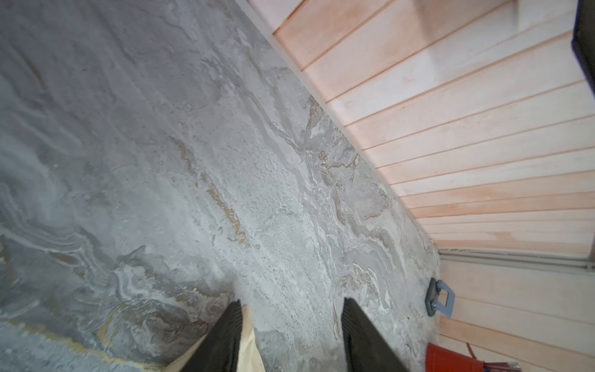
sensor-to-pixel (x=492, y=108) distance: 12.5 inches
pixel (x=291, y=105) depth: 11.4 inches
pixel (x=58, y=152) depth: 5.3 inches
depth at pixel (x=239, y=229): 8.6 inches
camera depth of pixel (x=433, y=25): 10.0 inches
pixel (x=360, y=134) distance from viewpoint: 16.8 inches
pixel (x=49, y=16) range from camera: 5.5 inches
